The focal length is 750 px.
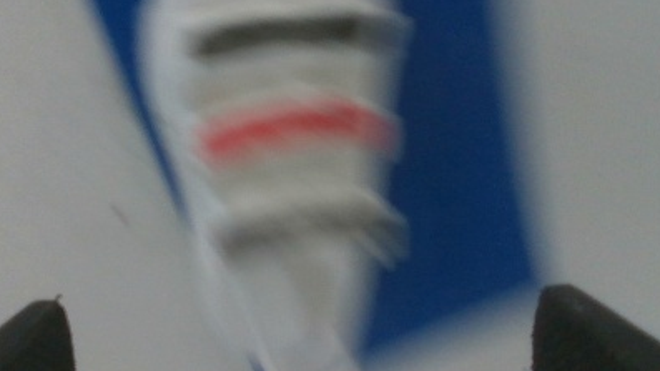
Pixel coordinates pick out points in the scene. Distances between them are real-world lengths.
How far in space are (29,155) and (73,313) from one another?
0.049 meters

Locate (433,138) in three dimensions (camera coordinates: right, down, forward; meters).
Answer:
(0.031, -0.014, 0.228)

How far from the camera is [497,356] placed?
0.878ft

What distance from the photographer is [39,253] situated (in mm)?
209

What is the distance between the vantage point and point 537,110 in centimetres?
23.8

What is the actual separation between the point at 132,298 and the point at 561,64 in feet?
0.485

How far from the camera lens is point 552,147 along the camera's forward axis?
0.804ft

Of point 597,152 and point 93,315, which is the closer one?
point 93,315

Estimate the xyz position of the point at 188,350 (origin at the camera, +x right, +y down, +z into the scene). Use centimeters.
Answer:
(-4.4, 5.1, 23.2)

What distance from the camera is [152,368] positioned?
23.1cm

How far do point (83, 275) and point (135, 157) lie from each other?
1.54 inches

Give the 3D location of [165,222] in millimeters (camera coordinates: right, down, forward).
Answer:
(-48, 11, 216)

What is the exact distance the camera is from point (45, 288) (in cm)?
21.3

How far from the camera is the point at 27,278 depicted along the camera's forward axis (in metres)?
0.211

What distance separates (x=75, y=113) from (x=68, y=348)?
0.099 meters

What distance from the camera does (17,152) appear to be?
0.197 meters

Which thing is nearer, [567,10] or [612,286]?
[567,10]

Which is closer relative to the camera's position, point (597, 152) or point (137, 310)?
point (137, 310)

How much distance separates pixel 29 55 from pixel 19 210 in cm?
4.4

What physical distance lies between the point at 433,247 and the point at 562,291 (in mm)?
124

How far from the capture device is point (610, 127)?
0.817 feet
